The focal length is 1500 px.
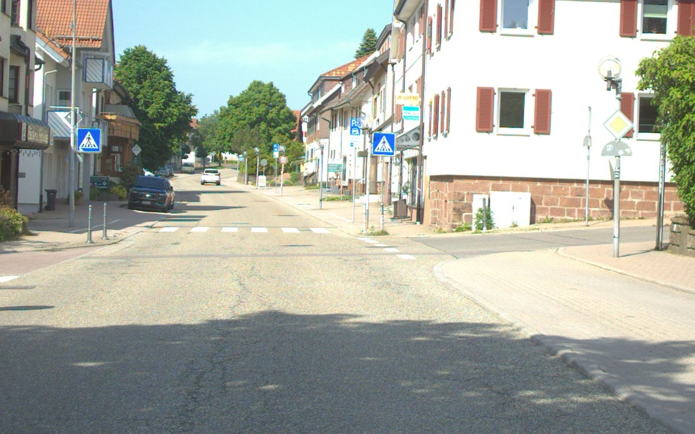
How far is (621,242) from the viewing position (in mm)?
33118

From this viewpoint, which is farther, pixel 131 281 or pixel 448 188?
pixel 448 188

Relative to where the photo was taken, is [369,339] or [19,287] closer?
[369,339]

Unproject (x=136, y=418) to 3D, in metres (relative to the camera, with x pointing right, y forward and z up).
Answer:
(-1.36, 9.65, -1.28)

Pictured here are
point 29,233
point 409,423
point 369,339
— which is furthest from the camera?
point 29,233

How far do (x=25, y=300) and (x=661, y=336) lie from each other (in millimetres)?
8042

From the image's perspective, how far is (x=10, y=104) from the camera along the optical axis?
1967 inches

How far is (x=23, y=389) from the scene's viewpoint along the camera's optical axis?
35.9ft

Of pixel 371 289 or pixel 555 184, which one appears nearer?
pixel 371 289

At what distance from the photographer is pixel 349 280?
22969 millimetres

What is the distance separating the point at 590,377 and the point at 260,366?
8.84ft

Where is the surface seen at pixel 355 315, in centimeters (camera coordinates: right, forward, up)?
(9, 1685, -110)

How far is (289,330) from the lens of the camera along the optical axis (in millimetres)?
15236

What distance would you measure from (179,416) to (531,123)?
38.4 metres

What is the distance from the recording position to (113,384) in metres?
11.2

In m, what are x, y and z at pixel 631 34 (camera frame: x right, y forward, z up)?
(8.12, 43.05, 5.19)

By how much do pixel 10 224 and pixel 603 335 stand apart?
80.1 feet

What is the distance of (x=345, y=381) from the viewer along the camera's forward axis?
11534mm

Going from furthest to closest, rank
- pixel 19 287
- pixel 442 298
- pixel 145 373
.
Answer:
pixel 19 287 → pixel 442 298 → pixel 145 373

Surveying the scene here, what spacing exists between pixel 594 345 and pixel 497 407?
13.4 ft

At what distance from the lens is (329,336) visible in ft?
48.5

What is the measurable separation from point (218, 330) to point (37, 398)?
4823 mm

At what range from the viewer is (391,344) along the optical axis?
14087 millimetres
